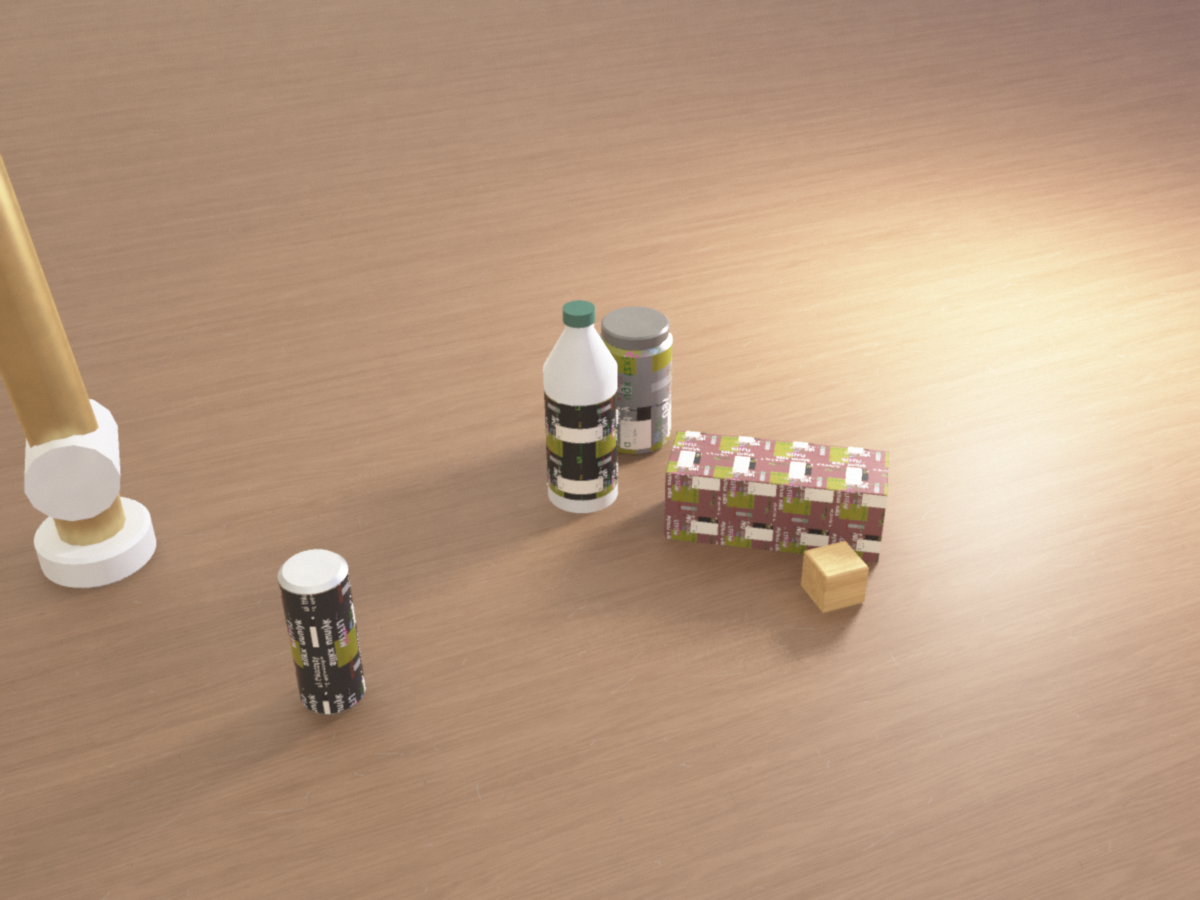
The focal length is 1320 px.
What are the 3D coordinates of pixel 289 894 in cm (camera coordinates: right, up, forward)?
(-21.7, -31.1, 92.5)

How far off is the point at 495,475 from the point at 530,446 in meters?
0.06

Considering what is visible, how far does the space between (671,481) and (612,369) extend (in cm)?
11.7

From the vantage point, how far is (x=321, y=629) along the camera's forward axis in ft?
3.33

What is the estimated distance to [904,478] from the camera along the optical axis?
1.33m

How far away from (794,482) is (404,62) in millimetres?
1567

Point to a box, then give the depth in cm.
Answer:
(775, 494), 120.2 cm

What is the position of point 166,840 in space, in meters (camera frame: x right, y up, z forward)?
(-0.316, -0.285, 0.965)

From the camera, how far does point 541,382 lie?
1.50 metres

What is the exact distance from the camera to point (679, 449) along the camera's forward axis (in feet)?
4.08

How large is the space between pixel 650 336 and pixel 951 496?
1.106 feet

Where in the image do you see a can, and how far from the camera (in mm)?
[322, 631], 1015 mm

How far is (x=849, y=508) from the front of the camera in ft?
3.92

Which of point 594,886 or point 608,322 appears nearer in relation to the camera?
point 594,886

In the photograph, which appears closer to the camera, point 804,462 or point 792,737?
point 792,737

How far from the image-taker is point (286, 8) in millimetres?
2770

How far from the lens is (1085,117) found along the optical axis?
2.18 metres

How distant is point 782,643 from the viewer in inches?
44.61

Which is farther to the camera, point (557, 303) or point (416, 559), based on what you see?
point (557, 303)
